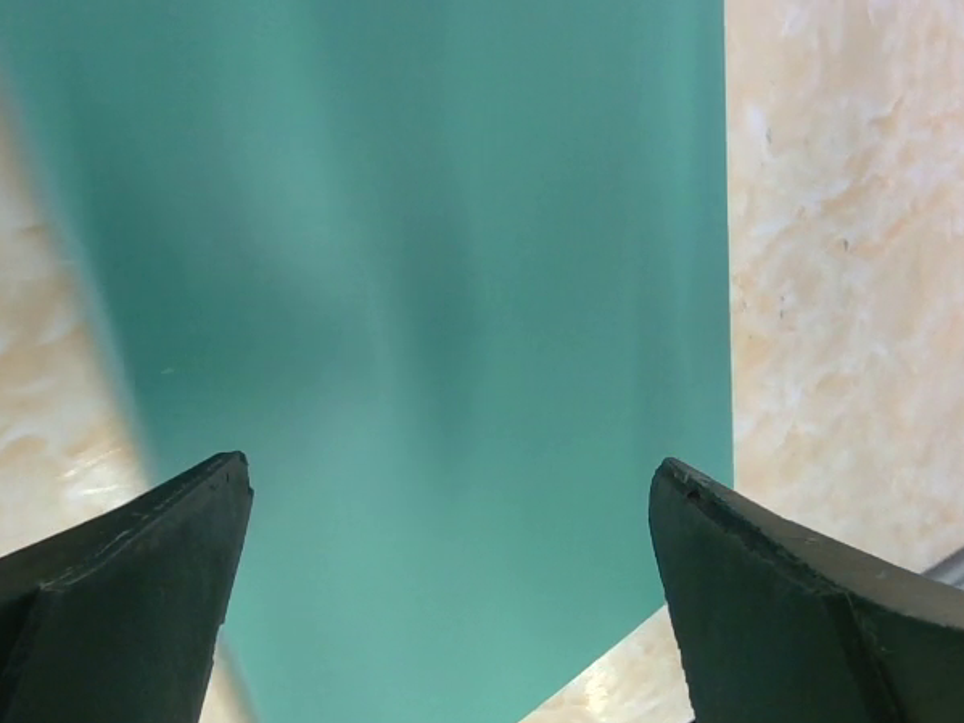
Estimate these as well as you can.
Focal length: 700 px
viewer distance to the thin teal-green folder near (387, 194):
214 millimeters
